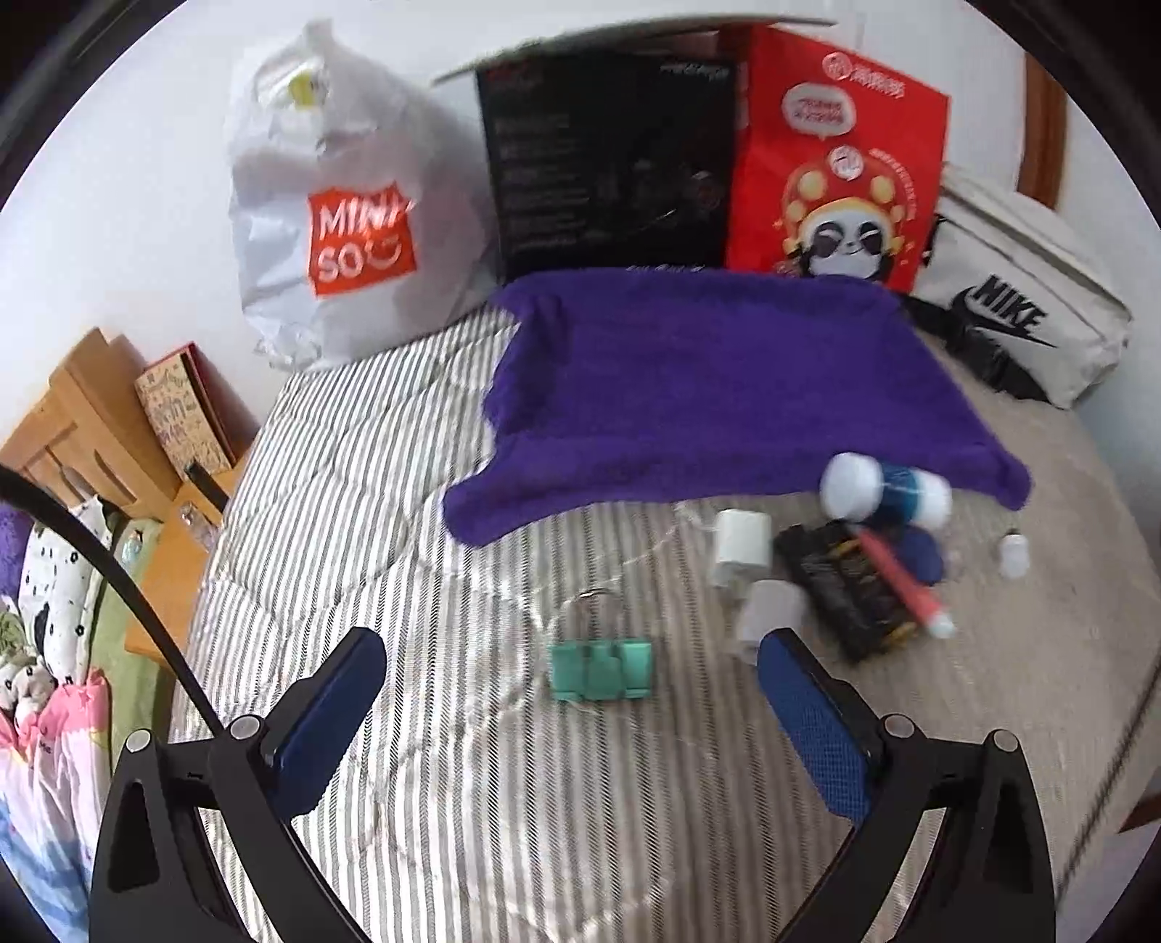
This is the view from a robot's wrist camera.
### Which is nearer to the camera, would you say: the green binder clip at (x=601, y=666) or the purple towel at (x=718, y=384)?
The green binder clip is closer to the camera.

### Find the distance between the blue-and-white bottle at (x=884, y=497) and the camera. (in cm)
Around 19 cm.

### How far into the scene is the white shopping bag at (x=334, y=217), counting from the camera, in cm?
That's 24 cm.

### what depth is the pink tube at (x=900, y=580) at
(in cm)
18 cm or so.

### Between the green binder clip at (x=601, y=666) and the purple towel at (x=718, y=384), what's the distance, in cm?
Somewhere around 21 cm.

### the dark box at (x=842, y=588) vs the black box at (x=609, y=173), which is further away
It would be the black box.

